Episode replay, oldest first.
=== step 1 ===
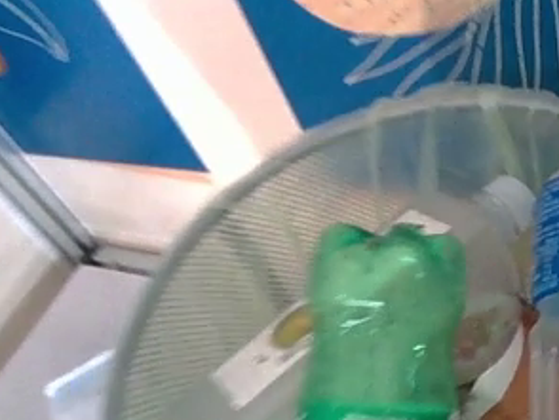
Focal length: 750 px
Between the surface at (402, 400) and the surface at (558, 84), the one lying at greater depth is the surface at (558, 84).
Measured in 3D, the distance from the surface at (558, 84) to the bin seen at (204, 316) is 231 millimetres.
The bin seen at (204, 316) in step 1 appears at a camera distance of 364 millimetres.
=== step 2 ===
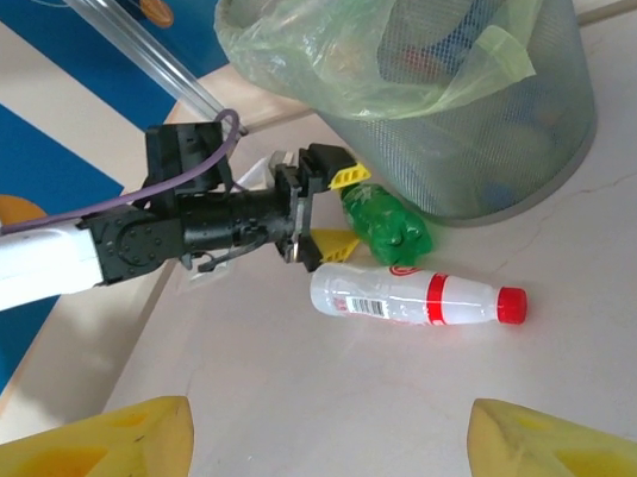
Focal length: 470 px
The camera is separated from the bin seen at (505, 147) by 370 millimetres.
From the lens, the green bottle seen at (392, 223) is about 470 millimetres away.
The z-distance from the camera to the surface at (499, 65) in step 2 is 306 millimetres.
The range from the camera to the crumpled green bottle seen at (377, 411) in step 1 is 249 millimetres.
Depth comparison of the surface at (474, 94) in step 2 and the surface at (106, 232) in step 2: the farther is the surface at (106, 232) in step 2.
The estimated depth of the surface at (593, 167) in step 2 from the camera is 422 millimetres.
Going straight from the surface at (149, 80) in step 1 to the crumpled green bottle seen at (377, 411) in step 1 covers 413 millimetres.
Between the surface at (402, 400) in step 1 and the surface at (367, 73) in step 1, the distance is 275 millimetres.
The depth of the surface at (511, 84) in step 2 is 325 millimetres.
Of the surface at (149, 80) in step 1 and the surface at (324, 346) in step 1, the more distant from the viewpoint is the surface at (149, 80) in step 1.
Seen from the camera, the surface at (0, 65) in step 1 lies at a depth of 695 millimetres.
